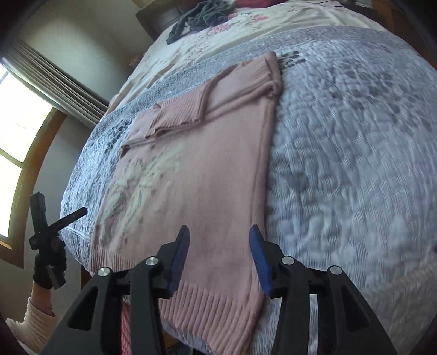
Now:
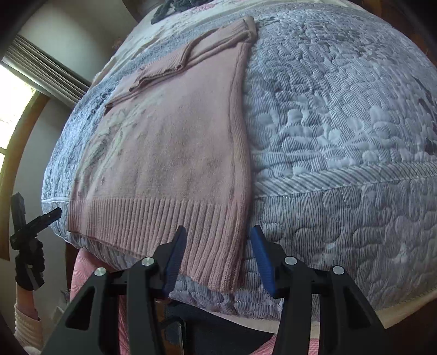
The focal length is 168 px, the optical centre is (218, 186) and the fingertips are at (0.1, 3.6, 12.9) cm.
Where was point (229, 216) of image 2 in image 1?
[243, 314]
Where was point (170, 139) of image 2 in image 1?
[191, 224]
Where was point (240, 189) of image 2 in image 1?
[254, 298]
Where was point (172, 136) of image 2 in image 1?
[193, 222]
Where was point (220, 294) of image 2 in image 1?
out of view
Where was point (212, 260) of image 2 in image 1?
[227, 339]
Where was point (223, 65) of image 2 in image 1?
[245, 134]
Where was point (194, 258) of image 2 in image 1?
[212, 334]
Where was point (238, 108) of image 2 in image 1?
[261, 212]
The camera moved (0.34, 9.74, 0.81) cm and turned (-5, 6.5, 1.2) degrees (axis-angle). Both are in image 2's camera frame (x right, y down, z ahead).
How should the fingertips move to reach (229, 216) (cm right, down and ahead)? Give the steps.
Same point in image 1: (243, 314)
Lens distortion: too large to triangulate
Depth by eye ≈ 14.2 cm
Right of the camera = (x - centre x) · depth / focal length = (229 - 218) · 14.2 / 168 = 0.9 cm
Down from the camera = (y - centre y) · depth / focal length = (216 - 186) · 14.2 / 168 = 2.5 cm
Offset = (right, down, depth) - fingertips = (0.9, 2.5, 14.2) - (0.1, 3.6, 12.9) = (0.8, -1.1, 1.3) cm
Between the fingers? no
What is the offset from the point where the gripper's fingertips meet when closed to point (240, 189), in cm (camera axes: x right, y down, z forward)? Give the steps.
Same point in image 1: (254, 298)
Lens distortion: too large to triangulate
Depth by eye ≈ 14.3 cm
Right of the camera = (x - centre x) · depth / focal length = (240 - 218) · 14.3 / 168 = 1.9 cm
Down from the camera = (y - centre y) · depth / focal length = (189 - 186) · 14.3 / 168 = 0.3 cm
Offset = (right, down, depth) - fingertips = (1.9, 0.3, 14.3) - (0.1, 3.6, 12.9) = (1.8, -3.3, 1.4) cm
Between the fingers? no
